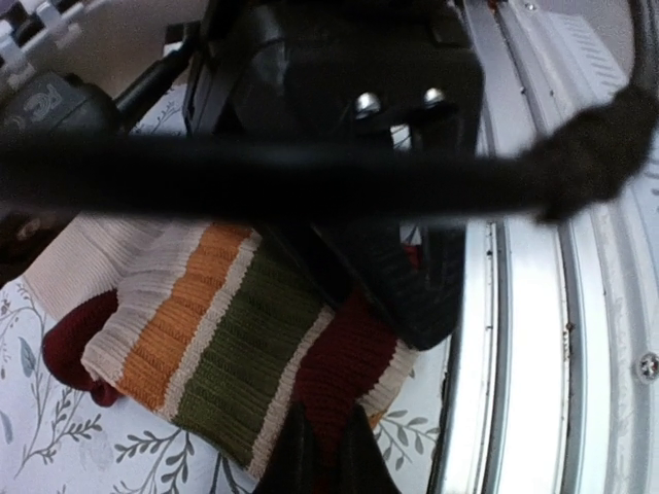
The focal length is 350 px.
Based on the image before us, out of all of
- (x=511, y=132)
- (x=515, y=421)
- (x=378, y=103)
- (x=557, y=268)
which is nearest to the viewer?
(x=378, y=103)

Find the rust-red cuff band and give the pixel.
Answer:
(345, 360)

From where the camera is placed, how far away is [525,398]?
95mm

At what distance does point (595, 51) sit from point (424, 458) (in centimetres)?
27.5

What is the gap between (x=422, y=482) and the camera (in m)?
0.090

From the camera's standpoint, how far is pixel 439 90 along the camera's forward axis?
7.1 cm

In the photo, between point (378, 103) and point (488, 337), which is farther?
point (488, 337)

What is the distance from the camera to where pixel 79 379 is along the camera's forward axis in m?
0.112

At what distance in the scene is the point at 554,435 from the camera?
86 mm

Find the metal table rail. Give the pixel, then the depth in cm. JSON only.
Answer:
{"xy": [535, 309], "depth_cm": 11.0}

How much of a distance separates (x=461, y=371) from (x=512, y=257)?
0.157ft

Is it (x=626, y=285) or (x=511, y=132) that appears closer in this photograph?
(x=626, y=285)

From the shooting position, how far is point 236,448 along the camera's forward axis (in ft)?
0.310

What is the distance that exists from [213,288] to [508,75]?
198 millimetres

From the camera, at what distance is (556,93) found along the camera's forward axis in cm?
16.0

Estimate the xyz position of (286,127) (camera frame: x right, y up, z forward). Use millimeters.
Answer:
(-7, 20, 59)

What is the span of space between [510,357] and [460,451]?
1.40 inches

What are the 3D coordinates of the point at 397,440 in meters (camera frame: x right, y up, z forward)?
(0.023, -0.063, 0.099)

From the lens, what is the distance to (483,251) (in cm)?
12.7
